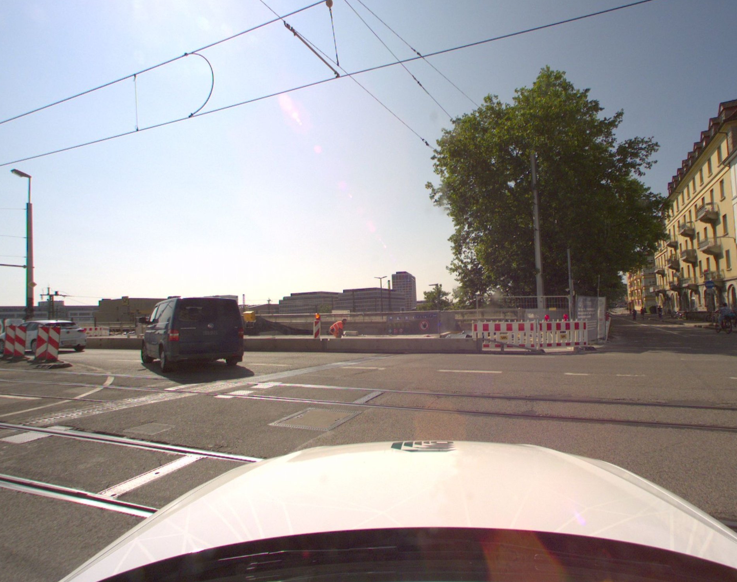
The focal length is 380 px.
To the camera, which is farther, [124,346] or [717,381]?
[124,346]

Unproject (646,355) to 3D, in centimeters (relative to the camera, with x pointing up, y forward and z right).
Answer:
(-189, 1036, 835)

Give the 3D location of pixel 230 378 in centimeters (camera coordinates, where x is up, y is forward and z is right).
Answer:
(-195, 902, -302)

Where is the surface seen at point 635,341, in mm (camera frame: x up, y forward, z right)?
(-2184, 15364, 11826)

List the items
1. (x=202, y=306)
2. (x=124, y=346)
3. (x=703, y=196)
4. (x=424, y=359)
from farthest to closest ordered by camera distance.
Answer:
(x=703, y=196) > (x=124, y=346) > (x=424, y=359) > (x=202, y=306)

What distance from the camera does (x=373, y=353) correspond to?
13.7 metres

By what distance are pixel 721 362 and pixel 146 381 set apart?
13.5 m

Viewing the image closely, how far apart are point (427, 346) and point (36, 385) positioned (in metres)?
10.1

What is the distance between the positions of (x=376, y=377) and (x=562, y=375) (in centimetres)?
395

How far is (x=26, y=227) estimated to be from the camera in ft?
102

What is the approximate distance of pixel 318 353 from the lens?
14.4m

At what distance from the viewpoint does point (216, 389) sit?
768cm

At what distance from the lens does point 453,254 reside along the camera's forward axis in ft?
97.6

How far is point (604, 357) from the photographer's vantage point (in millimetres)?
9942

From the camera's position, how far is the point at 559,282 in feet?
73.5

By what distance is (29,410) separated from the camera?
6733 mm

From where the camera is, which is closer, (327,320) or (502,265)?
(502,265)

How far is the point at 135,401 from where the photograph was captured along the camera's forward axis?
7.09 m

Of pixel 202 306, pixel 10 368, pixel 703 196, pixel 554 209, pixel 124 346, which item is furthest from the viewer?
pixel 703 196

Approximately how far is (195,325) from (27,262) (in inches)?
1140

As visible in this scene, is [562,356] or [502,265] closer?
[562,356]

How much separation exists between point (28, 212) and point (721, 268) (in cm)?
6156

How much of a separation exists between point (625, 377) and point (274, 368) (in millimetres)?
8353
